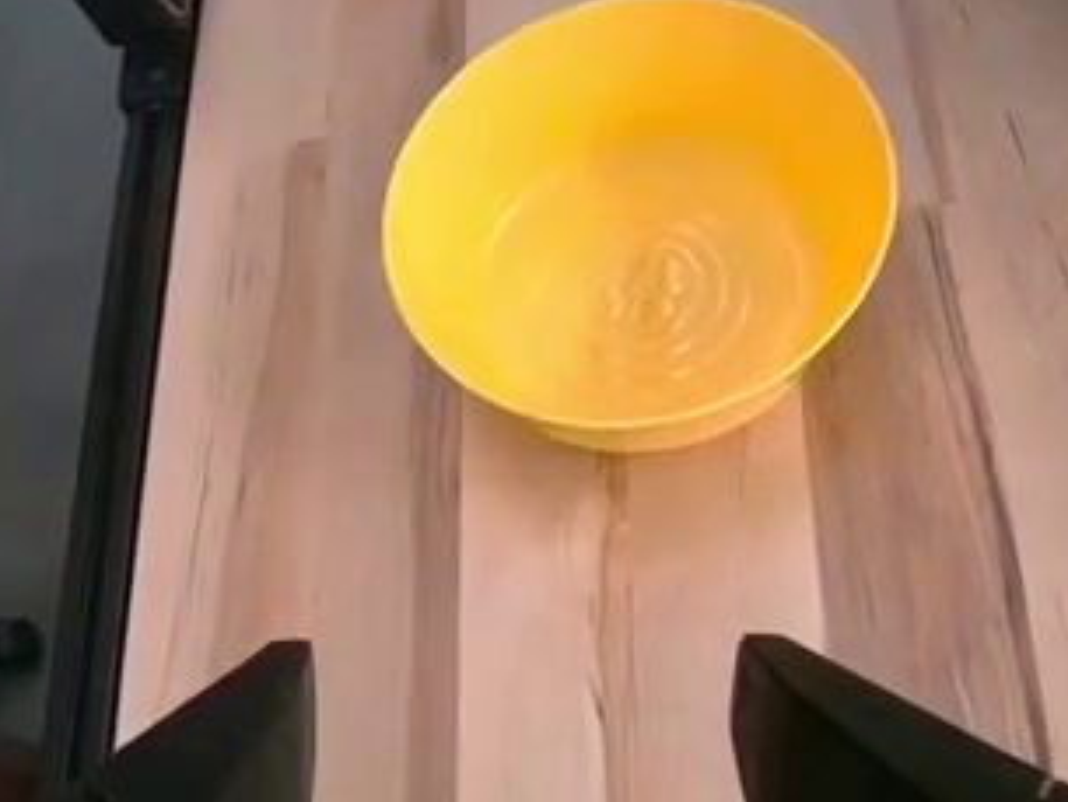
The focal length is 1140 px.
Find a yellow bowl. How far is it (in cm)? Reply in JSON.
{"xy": [639, 208], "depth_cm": 31.4}
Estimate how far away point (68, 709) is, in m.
0.310
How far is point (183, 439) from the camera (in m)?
0.332
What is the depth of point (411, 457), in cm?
31.1
